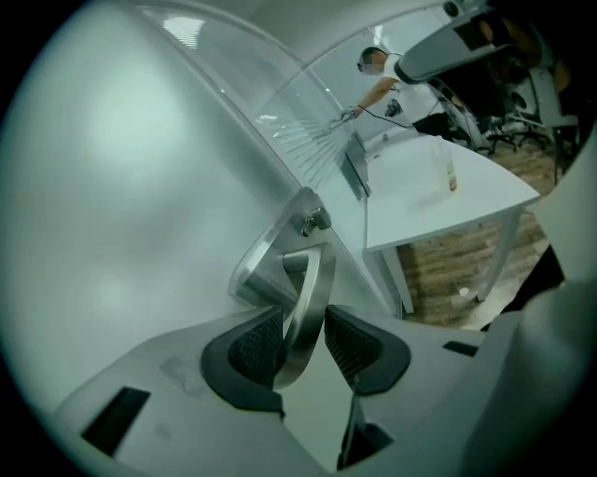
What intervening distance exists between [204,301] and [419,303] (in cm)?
108.2

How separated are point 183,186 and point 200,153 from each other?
5.2 cm

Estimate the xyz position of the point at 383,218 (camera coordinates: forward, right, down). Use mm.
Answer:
(479, 308, -73)

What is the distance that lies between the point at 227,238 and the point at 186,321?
0.092 m

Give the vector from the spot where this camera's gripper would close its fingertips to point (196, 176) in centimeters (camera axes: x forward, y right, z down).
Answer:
(1.7, -12.3, -12.1)

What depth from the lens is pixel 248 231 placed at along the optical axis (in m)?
0.165

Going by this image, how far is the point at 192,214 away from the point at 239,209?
55mm

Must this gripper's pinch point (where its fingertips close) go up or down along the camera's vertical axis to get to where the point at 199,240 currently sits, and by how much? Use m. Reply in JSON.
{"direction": "up", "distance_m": 0.051}

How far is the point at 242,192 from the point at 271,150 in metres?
0.080

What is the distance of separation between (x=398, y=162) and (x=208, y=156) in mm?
968

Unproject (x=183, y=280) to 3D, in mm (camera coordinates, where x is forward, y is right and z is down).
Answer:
(101, -104, 38)

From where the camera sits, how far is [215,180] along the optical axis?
0.145m

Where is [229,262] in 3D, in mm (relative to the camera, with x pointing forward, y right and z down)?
(139, -75, 26)

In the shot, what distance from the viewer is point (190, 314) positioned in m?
0.097

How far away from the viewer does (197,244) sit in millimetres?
118

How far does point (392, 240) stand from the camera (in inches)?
15.51

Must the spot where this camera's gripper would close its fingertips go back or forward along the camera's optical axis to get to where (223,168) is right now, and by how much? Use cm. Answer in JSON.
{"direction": "forward", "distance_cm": 4.5}

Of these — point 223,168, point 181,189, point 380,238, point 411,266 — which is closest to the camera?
point 181,189

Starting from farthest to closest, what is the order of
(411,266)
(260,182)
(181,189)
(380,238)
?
(411,266)
(380,238)
(260,182)
(181,189)

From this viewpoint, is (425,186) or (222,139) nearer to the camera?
(222,139)

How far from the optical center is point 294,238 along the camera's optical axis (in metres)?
0.176

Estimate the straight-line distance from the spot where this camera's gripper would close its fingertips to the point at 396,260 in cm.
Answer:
46.9

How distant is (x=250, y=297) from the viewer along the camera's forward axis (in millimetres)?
140

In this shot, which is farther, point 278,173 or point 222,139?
point 278,173

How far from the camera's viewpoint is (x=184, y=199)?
11.5 centimetres

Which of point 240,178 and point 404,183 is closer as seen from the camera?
point 240,178

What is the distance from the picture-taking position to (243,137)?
18.3 centimetres
